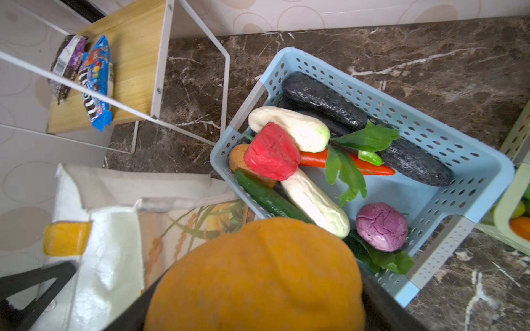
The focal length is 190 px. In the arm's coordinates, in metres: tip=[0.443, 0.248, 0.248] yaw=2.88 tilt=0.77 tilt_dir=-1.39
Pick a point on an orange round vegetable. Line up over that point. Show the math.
Orange round vegetable: at (269, 295)
Spot straight below the gripper: (263, 270)
Offset right in the image ~ 0.017 m
Offset up in the image ~ 0.003 m
Image right, in the arm's axes = (cos(yaw), sin(yaw)) = (cos(2.88), sin(2.88)) = (-0.966, 0.259)
Image up, in the arm's axes = (-sin(yaw), cos(yaw)) = (-0.259, -0.966)
Move = offset right * image right + offset up * image up = 0.017 * (-0.966, 0.259) + 0.003 * (-0.259, -0.966) = (-0.017, 0.002) m
New position = tip + move = (0.443, 0.248) + (-0.017, 0.002) = (0.426, 0.250) m
Length of the move = sqrt((-0.017)**2 + 0.002**2) = 0.017 m
Already lined up (within 0.02 m)? 0.017 < 0.02, so yes
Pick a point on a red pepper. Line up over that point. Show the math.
Red pepper: at (271, 157)
Spot straight below the gripper: (263, 270)
Offset right in the image ~ -0.038 m, after correcting for the viewing angle (in raw pixels, the point is right of the landing spot)
Offset up in the image ~ 0.086 m
Image right, in the arm's axes = (cos(yaw), sin(yaw)) = (cos(2.88), sin(2.88)) = (-0.966, 0.259)
Image up, in the arm's axes = (-sin(yaw), cos(yaw)) = (-0.259, -0.966)
Move = offset right * image right + offset up * image up = -0.038 * (-0.966, 0.259) + 0.086 * (-0.259, -0.966) = (0.014, -0.093) m
New position = tip + move = (0.443, 0.248) + (0.014, -0.093) = (0.457, 0.155) m
Length of the move = sqrt(0.014**2 + (-0.093)**2) = 0.094 m
Already lined up (within 0.02 m)? 0.094 >= 0.02, so no
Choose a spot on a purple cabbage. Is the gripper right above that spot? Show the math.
Purple cabbage: at (381, 225)
Spot straight below the gripper: (263, 270)
Offset right in the image ~ 0.084 m
Offset up in the image ~ 0.008 m
Image right, in the arm's axes = (cos(yaw), sin(yaw)) = (cos(2.88), sin(2.88)) = (-0.966, 0.259)
Image up, in the arm's axes = (-sin(yaw), cos(yaw)) = (-0.259, -0.966)
Move = offset right * image right + offset up * image up = 0.084 * (-0.966, 0.259) + 0.008 * (-0.259, -0.966) = (-0.083, 0.014) m
New position = tip + move = (0.443, 0.248) + (-0.083, 0.014) = (0.360, 0.262) m
Length of the move = sqrt((-0.083)**2 + 0.014**2) = 0.084 m
Lined up (within 0.02 m)? 0.084 >= 0.02, so no
